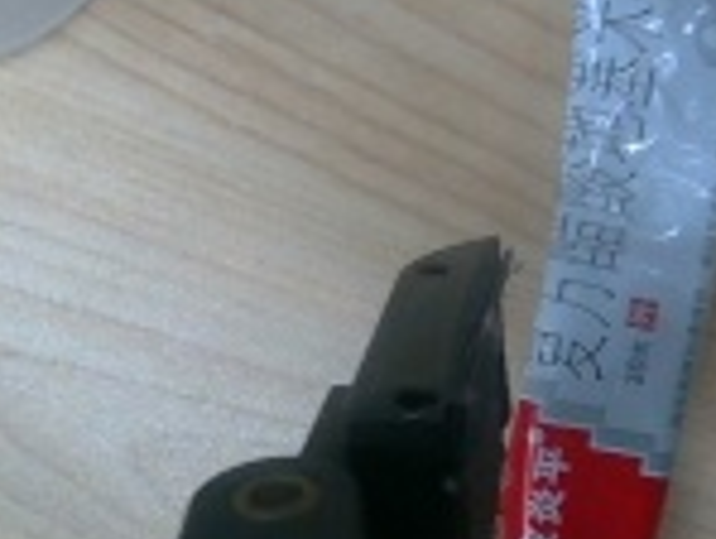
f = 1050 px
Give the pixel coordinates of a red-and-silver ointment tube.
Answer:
column 651, row 223
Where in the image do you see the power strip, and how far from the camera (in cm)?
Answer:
no power strip visible
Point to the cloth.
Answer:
no cloth in this image
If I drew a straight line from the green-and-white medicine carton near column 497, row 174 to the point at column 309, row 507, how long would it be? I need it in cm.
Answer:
no green-and-white medicine carton in view
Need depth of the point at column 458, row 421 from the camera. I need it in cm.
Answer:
roughly 7.7 centimetres
